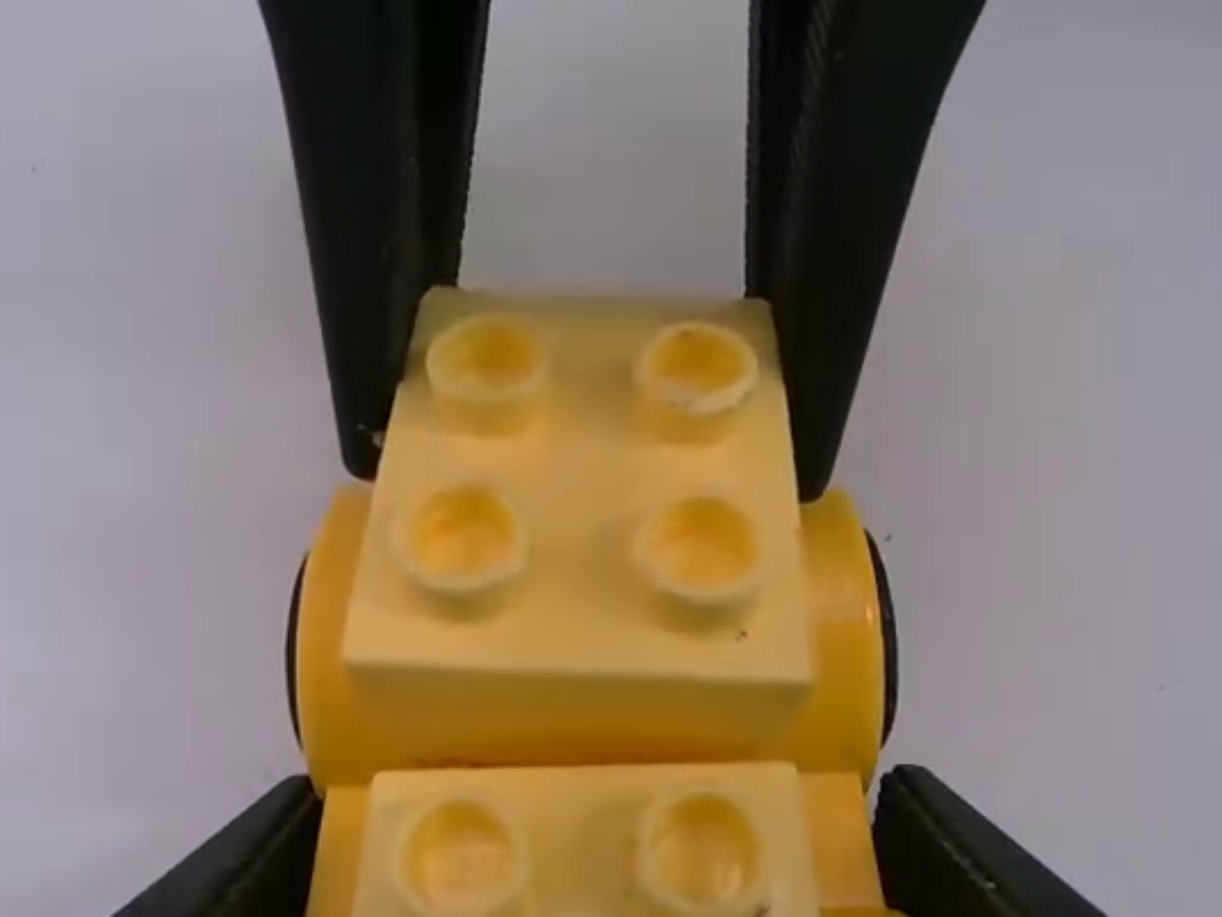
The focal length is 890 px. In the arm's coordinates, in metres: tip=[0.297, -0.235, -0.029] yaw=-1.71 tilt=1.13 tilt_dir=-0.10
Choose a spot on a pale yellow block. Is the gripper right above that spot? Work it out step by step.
Pale yellow block: at (582, 904)
Going straight down, the gripper lands at: (610, 822)
Gap right in the picture: about 0.001 m
Gap up in the picture: about -0.016 m
Picture right, in the arm's axes = (cos(yaw), sin(yaw)) = (cos(-1.71), sin(-1.71)) = (-0.139, -0.990)
Picture up, in the arm's axes = (-sin(yaw), cos(yaw)) = (0.990, -0.139)
Move = gap right * picture right + gap up * picture up = 0.001 * (-0.139, -0.990) + (-0.016) * (0.990, -0.139) = (-0.016, 0.001) m
Goal = tip + move = (0.297, -0.235) + (-0.016, 0.001) = (0.281, -0.234) m
Distance to move = sqrt((-0.016)^2 + 0.001^2) = 0.016 m
Lined up (within 0.02 m)? 0.016 < 0.02, so yes
